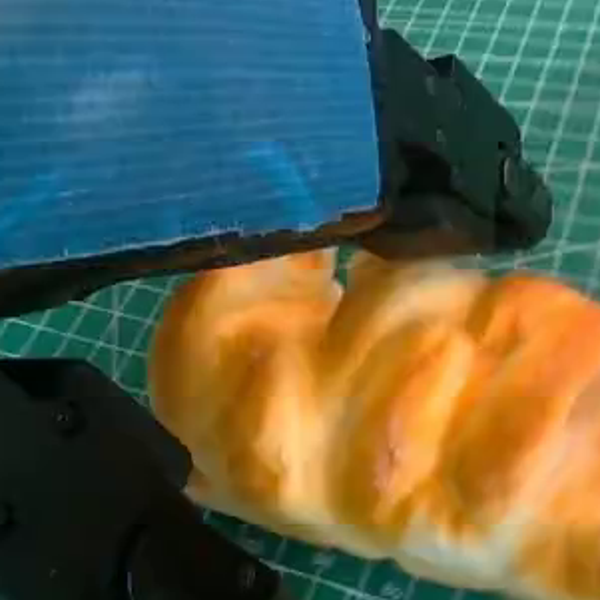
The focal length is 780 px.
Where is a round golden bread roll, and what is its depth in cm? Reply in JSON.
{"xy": [517, 437], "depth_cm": 13.0}
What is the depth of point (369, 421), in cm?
13.8
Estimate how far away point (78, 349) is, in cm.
20.8
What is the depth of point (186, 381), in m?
0.15
